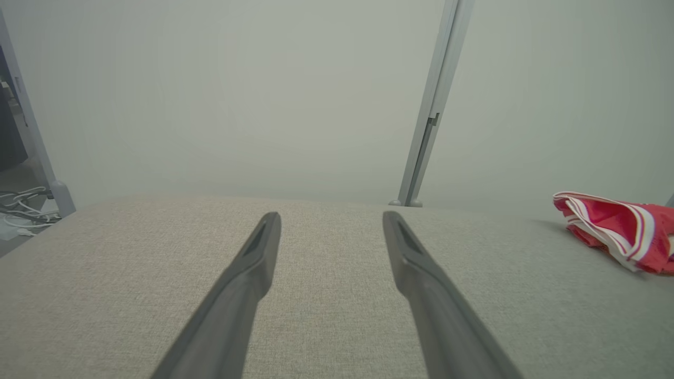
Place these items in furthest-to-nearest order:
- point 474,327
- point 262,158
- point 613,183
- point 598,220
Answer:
point 613,183 > point 262,158 > point 598,220 > point 474,327

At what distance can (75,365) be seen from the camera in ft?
0.584

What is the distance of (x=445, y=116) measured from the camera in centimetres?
69.8

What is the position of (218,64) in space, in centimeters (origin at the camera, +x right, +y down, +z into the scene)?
(-26.2, -26.9, 57.5)

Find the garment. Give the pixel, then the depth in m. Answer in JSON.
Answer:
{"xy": [622, 229], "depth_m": 0.380}

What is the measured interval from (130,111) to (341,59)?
1.672 ft

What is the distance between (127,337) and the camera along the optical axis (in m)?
0.202

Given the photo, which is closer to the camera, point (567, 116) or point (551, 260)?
point (551, 260)

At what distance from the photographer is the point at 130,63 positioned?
551 mm

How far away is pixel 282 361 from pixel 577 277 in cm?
37.6

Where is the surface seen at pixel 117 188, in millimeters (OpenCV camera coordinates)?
(-583, 10, 682)

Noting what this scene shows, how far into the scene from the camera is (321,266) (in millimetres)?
294

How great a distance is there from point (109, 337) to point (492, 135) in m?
0.861

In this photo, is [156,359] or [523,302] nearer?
[156,359]

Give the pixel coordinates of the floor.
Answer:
[31,178]

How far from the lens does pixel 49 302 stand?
22.4cm

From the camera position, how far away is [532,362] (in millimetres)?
213

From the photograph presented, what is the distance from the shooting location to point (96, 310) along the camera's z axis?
0.220 m

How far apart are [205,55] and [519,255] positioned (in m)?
0.694
